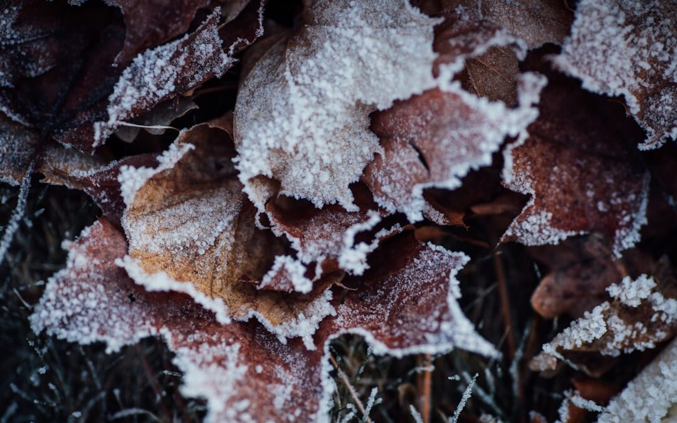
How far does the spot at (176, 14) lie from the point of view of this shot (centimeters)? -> 14.7 cm
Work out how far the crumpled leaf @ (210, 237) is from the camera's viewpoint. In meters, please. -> 0.161 m
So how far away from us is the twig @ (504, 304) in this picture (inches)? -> 7.8 in
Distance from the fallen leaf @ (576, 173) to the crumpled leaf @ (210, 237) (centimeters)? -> 8.5 cm
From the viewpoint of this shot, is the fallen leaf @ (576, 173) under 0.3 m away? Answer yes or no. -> yes
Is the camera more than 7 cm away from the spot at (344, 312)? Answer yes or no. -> yes
